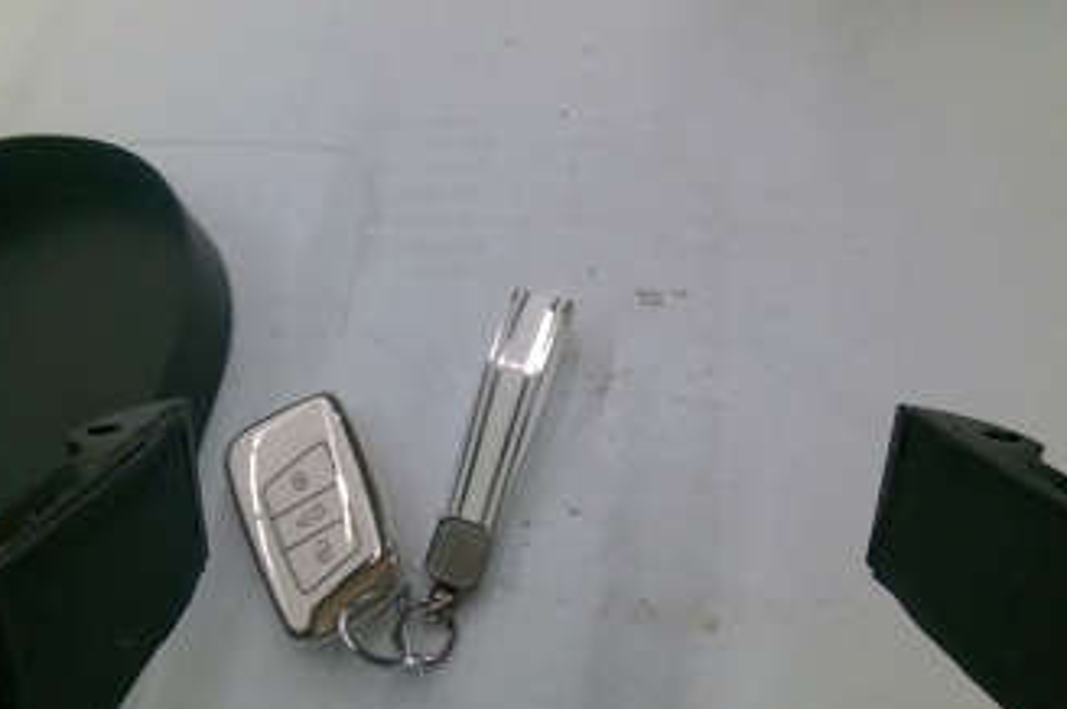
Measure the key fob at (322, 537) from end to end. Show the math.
True size ≈ 6.3 cm
Opposite edges: (274, 415), (353, 614)
Size in the image = √((353 - 274)² + (614 - 415)²) = 214 px
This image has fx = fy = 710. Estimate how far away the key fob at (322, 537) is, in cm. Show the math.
Depth = focal length · true size / size in the image = 710 · 6.3 / 214 = 20.9 cm
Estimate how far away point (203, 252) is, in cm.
23.9
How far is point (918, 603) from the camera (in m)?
0.088
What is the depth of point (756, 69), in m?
0.257
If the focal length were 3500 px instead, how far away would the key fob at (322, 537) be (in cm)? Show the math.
Depth = focal length · true size / size in the image = 3500 · 6.3 / 214 = 103.0 cm
